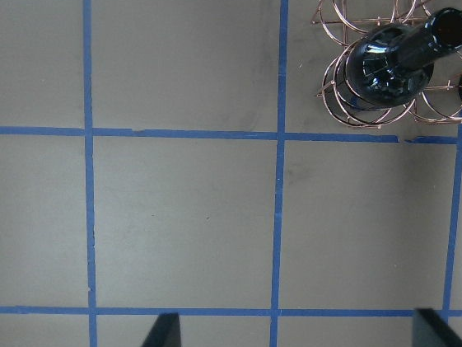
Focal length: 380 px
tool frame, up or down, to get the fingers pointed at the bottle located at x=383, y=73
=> You'd move up.
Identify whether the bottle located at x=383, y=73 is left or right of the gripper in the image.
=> Hmm, right.
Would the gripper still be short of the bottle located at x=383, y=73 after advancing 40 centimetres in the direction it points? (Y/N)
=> N.
